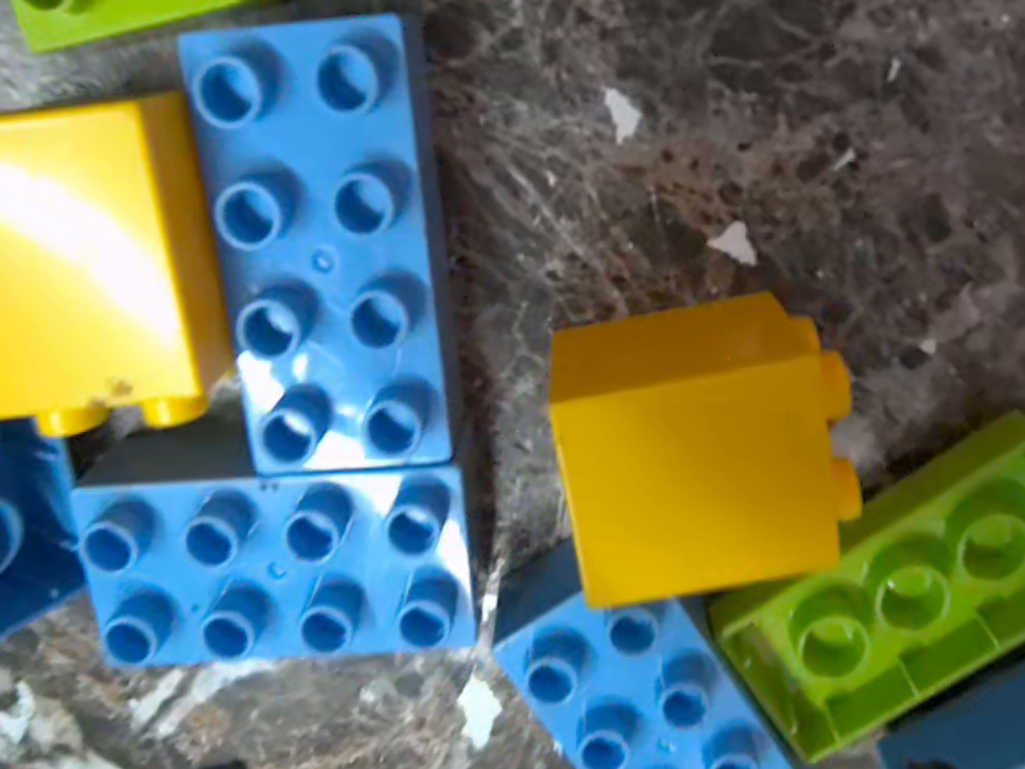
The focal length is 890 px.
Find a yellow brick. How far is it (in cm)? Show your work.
Pixel: (694, 444)
Edge pixels: (561, 474), (834, 424)
Size in the image = √((834 − 561)² + (474 − 424)²) = 278 px
Real size ≈ 3.9 cm
Depth = focal length × real size / size in the image = 890 × 3.9 / 278 = 12.5 cm
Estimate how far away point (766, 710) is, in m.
0.16
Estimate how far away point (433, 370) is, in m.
0.14
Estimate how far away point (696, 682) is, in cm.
15.0
